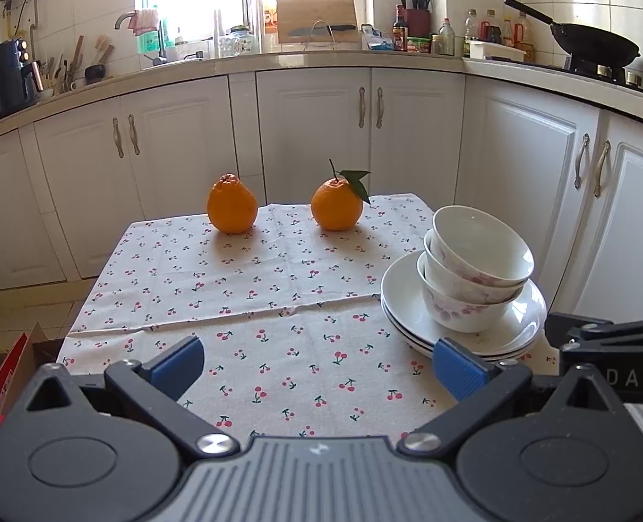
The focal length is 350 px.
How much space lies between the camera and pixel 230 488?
0.139 feet

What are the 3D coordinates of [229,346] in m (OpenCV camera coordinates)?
(-0.096, 0.090, 0.353)

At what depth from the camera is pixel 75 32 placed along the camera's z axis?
1.07 m

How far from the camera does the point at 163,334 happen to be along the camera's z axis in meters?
0.36

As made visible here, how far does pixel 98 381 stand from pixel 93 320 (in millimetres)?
375

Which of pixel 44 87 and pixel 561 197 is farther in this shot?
pixel 44 87

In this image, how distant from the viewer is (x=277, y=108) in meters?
1.07

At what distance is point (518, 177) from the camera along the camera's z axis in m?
0.96

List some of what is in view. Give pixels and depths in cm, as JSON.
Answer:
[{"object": "cherry-print cloth", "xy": [276, 299], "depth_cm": 41.9}]

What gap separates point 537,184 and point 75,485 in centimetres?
110.2

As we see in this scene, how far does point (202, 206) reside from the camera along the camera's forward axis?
3.945 ft

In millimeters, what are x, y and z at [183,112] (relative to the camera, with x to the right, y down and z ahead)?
(-449, -483, 1012)

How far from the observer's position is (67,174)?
39.81 inches

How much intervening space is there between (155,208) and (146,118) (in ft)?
1.09

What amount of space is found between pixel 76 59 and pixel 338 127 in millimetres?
1270

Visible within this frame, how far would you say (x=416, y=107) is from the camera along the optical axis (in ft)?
3.77

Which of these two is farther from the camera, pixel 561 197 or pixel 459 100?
pixel 459 100

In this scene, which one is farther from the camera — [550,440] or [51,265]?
[51,265]
